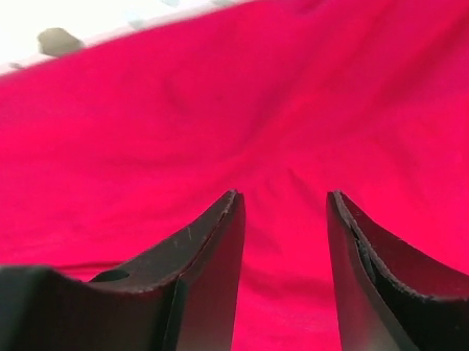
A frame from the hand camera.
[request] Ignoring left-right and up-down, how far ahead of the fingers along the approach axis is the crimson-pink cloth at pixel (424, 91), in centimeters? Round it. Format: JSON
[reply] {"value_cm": 7}
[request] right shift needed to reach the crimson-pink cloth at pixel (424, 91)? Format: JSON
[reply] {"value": true}
